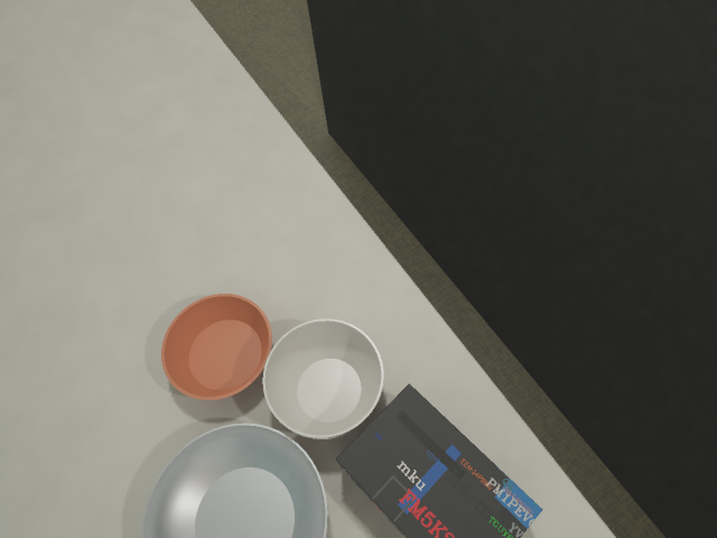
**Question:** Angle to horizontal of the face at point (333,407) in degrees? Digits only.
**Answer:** 0

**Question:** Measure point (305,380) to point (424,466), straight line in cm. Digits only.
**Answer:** 18.2

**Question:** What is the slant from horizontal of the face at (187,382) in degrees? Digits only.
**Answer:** 63

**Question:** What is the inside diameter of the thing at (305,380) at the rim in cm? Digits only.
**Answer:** 12.5

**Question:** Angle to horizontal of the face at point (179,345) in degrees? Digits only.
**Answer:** 63

